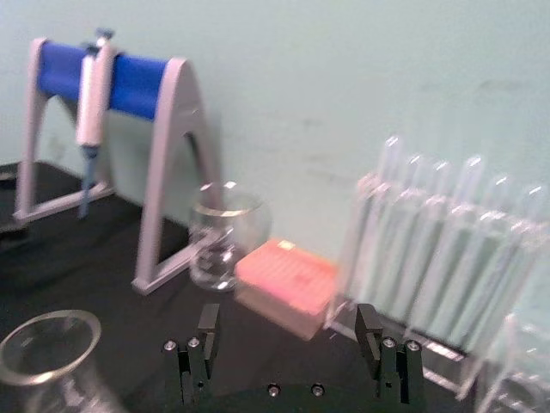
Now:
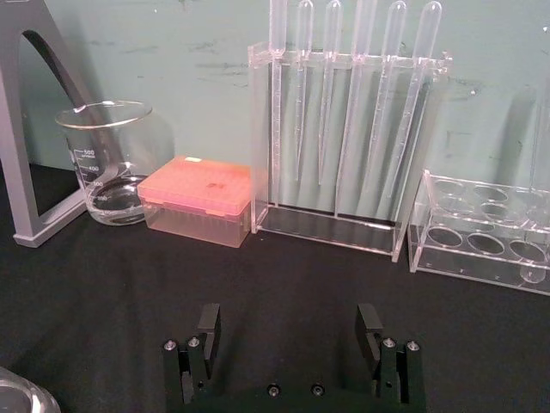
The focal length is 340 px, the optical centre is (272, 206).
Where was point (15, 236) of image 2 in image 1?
[133, 282]
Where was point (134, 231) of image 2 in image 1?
[223, 299]
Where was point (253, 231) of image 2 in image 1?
[326, 327]
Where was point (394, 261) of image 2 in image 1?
[459, 398]
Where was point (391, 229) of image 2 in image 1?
[461, 360]
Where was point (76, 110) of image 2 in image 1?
[201, 188]
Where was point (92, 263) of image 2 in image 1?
[186, 322]
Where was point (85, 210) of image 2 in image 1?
[188, 266]
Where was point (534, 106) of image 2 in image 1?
out of view
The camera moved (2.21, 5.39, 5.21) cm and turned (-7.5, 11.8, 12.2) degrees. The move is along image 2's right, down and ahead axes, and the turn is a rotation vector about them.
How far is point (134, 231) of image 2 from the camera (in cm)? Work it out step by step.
Same point in image 1: (223, 299)
Lens distortion: small
Without the rotation = (223, 299) rotated by (7.5, -11.8, -12.2) degrees = (168, 272)
Disparity in y = 272 − 231 = 41 px
Pixels from centre = 272 − 206 = 66 px
Depth = (focal length × move down − pixels from centre × move ahead) / disparity = (340 × 5.39 − 66 × 5.21) / 41 = (1832.6 − 343.86) / 41 = 1488.74 / 41 = 36.3 cm
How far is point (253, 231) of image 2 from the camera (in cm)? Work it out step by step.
Same point in image 1: (326, 327)
Lens distortion: small
Without the rotation = (326, 327) rotated by (7.5, -11.8, -12.2) degrees = (274, 271)
Disparity in y = 271 − 231 = 40 px
Pixels from centre = 271 − 206 = 65 px
Depth = (focal length × move down − pixels from centre × move ahead) / disparity = (340 × 5.39 − 65 × 5.21) / 40 = (1832.6 − 338.65) / 40 = 1493.95 / 40 = 37.3 cm
